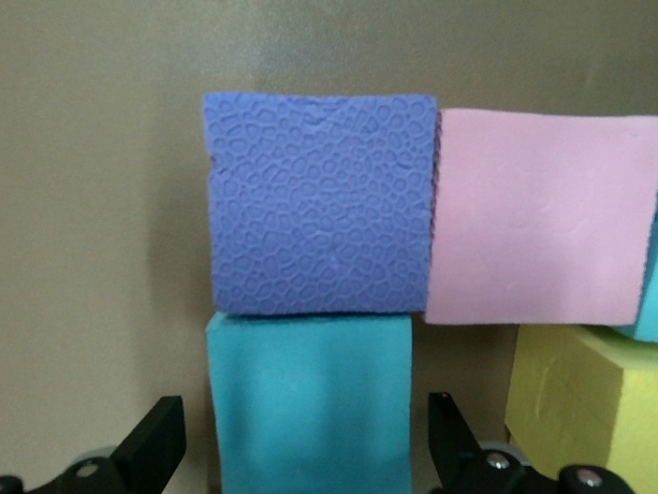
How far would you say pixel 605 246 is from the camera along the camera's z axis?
0.114 metres

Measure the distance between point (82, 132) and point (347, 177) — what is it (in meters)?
0.118

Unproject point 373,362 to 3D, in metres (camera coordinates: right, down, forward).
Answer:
(0.013, 0.034, 0.122)

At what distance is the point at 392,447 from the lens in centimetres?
12.9

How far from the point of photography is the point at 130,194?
0.168 meters

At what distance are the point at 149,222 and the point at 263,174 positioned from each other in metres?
0.085

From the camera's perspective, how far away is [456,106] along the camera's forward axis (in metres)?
0.166

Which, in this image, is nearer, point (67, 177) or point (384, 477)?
point (384, 477)

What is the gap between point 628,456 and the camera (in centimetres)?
12.2

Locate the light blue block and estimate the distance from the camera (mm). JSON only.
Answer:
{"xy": [308, 404], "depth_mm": 124}

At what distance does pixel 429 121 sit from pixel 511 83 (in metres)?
0.083

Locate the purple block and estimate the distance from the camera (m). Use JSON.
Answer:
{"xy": [320, 202], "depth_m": 0.110}

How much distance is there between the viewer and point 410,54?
0.162m

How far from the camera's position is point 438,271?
0.114 meters

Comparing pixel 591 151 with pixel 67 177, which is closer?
pixel 591 151

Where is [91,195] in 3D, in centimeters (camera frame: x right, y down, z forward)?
(-9.6, -2.1, 16.8)

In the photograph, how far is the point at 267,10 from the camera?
157mm

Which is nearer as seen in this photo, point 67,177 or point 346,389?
point 346,389

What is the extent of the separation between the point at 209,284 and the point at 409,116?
11.1 centimetres
